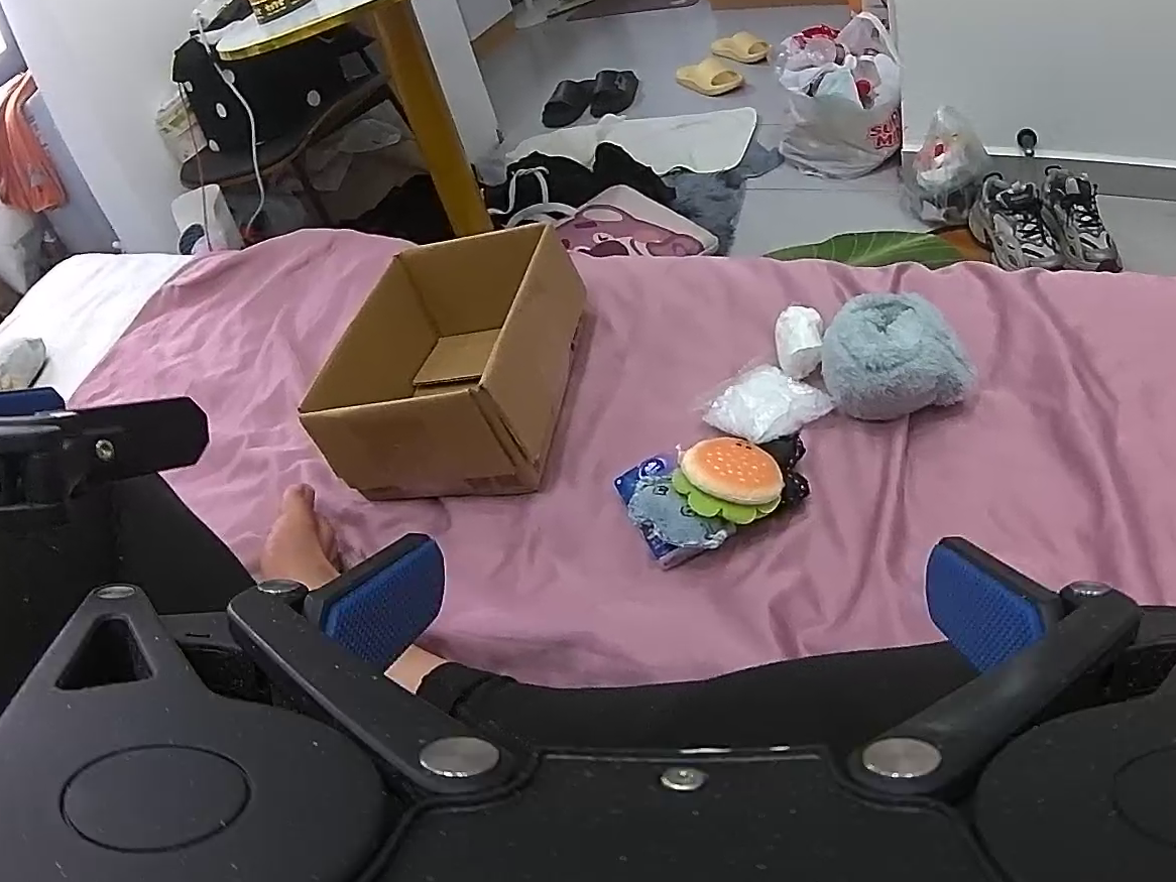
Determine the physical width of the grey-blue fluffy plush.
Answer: 0.081 meters.
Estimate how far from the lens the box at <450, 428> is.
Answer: 0.411 meters.
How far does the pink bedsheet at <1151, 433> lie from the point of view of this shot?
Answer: 0.376 meters.
